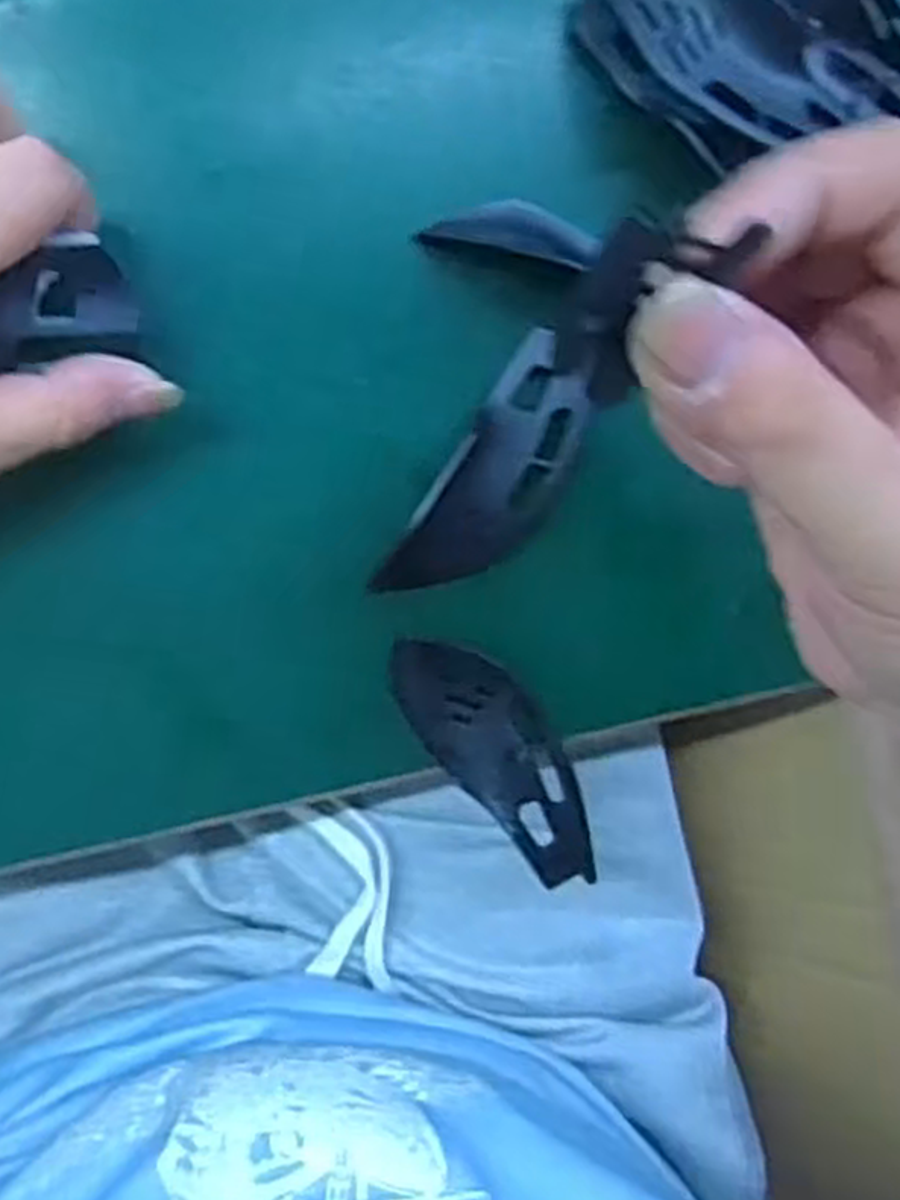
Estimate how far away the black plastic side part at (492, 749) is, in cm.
35.4
